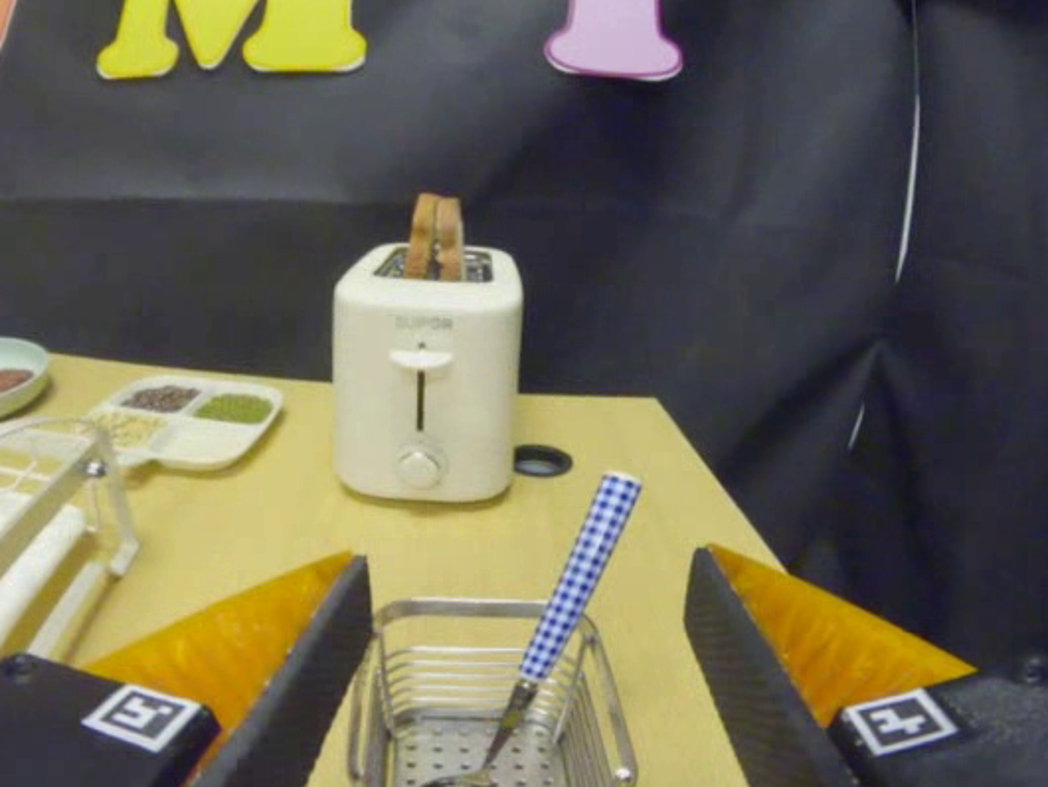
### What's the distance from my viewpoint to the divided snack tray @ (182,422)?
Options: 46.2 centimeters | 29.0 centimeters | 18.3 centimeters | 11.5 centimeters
46.2 centimeters

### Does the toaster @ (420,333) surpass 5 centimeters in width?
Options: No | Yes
Yes

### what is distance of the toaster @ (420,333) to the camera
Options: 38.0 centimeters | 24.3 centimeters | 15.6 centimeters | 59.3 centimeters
38.0 centimeters

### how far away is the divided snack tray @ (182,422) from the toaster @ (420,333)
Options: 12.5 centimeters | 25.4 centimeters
25.4 centimeters

